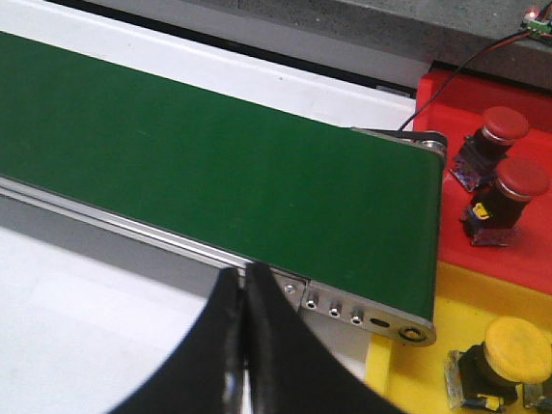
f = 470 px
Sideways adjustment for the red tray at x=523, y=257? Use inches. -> 9.1 in to the right
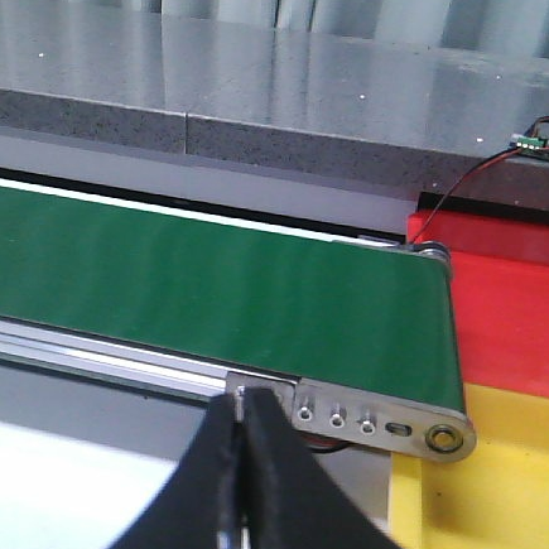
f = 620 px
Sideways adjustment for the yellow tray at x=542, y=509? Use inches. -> 6.0 in to the right
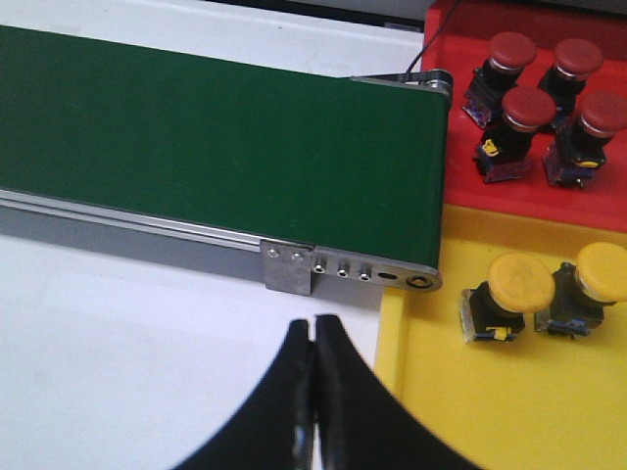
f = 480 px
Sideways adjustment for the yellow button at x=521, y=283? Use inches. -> 4.6 in to the right
